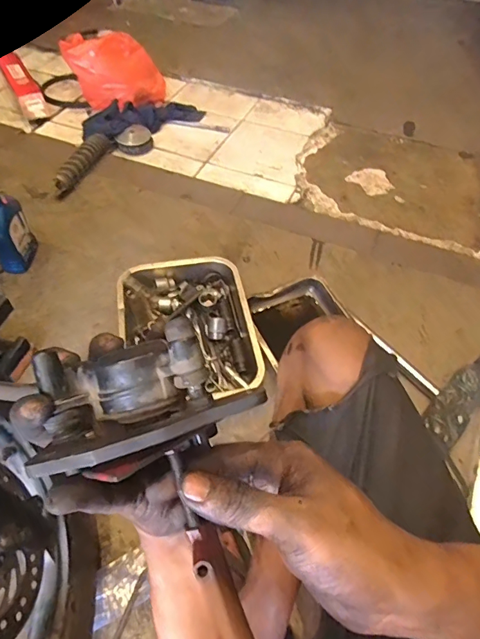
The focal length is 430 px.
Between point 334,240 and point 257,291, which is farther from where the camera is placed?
point 334,240

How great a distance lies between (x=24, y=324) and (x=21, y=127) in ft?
3.14

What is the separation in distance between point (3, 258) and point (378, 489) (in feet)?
3.25

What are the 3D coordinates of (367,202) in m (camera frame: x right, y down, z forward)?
(0.394, -0.364, 1.329)

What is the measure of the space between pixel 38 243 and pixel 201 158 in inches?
25.35

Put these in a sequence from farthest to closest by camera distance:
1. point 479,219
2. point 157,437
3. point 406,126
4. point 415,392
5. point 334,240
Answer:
point 406,126
point 479,219
point 334,240
point 415,392
point 157,437

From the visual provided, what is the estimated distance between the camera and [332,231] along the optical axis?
1217 mm

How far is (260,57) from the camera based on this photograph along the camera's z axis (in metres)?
2.00

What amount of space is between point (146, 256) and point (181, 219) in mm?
173

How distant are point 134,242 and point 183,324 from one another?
1.02m

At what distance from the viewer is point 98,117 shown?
5.140 feet

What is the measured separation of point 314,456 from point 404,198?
1.29 m

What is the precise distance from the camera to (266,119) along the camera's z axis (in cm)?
168.4

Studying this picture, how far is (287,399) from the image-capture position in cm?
52.3

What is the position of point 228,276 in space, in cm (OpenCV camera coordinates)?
(-2.8, -10.2, 102.1)

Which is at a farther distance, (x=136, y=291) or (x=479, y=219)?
(x=479, y=219)

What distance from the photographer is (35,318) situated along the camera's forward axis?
0.99 m

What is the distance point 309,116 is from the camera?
1749 mm

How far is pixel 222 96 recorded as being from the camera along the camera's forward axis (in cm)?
179.9

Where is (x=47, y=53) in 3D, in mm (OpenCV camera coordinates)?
(-931, -1286, 2070)

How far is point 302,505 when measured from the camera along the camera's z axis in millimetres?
207

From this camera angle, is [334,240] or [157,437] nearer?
[157,437]

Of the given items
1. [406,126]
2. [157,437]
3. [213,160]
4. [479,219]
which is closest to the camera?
[157,437]
